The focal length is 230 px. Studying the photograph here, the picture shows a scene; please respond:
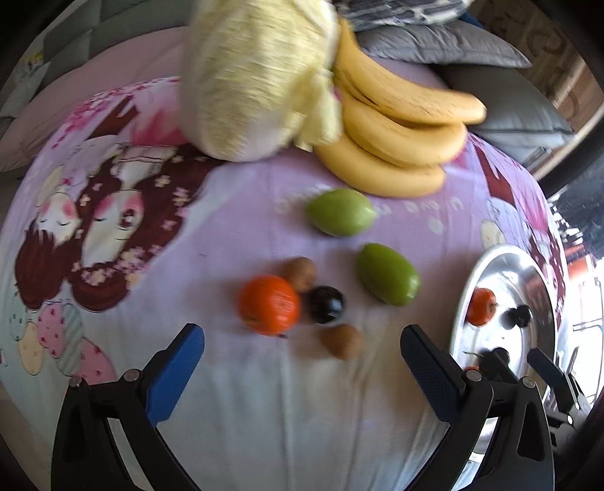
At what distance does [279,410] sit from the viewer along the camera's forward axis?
0.140 meters

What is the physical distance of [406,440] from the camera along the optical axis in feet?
0.443

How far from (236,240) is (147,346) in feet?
0.370

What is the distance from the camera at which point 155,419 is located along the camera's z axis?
51mm

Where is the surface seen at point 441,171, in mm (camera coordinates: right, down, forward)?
(159, -100, 213)

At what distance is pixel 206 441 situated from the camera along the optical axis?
0.123m

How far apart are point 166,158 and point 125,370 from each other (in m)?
0.206

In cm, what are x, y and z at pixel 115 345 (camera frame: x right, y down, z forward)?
(-15.4, 7.1, 13.6)

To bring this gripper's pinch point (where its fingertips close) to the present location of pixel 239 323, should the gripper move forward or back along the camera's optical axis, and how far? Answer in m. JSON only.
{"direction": "forward", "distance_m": 0.027}

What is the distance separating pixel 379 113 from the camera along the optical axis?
0.158m

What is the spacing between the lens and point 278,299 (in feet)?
0.445

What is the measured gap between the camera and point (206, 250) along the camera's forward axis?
17.2 centimetres

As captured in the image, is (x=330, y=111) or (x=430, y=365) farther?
(x=330, y=111)

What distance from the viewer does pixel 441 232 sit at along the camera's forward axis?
0.659ft

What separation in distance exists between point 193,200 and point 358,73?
17.2 cm

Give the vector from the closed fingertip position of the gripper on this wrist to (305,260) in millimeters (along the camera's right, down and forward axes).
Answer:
(4, -35, 31)

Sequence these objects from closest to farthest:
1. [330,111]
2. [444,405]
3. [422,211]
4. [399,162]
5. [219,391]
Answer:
1. [444,405]
2. [330,111]
3. [219,391]
4. [399,162]
5. [422,211]

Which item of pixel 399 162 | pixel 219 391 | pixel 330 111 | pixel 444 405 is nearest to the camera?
pixel 444 405

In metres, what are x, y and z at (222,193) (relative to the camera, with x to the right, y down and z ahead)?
(-0.068, -0.057, 0.188)

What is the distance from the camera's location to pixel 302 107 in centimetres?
12.4

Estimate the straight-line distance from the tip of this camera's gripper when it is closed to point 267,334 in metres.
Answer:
0.027

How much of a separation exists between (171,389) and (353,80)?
214 mm

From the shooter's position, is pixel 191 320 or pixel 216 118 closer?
pixel 216 118

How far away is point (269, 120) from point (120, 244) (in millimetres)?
167

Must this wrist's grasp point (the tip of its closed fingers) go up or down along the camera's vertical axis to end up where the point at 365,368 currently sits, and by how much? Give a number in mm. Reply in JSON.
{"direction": "down", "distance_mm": 47}

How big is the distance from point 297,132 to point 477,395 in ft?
0.546

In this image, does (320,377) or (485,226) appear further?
(485,226)
